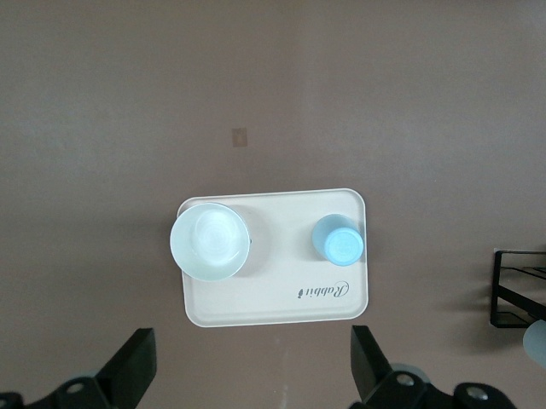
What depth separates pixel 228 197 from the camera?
542 mm

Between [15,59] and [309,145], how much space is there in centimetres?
48.8

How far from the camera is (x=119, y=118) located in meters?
0.53

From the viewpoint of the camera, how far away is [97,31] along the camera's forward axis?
0.52 meters

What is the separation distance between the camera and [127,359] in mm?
122

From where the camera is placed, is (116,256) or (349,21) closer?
(349,21)

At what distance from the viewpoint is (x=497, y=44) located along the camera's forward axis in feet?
1.70

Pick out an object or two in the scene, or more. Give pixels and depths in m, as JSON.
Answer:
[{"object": "white bowl", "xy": [209, 241], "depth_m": 0.531}, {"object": "tray", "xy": [256, 307], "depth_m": 0.558}]

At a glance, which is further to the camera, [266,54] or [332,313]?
[332,313]

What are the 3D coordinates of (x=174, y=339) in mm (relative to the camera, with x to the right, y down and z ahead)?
(-174, 226, 565)

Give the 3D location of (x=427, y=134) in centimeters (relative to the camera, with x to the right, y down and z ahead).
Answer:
(24.6, -12.0, 53.3)

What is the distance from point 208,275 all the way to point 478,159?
0.47m

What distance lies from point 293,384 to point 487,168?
1.608 feet

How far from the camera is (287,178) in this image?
541 millimetres

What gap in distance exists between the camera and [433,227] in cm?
54.7

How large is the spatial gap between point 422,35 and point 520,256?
0.40 m

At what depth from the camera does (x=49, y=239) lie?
1.807 ft
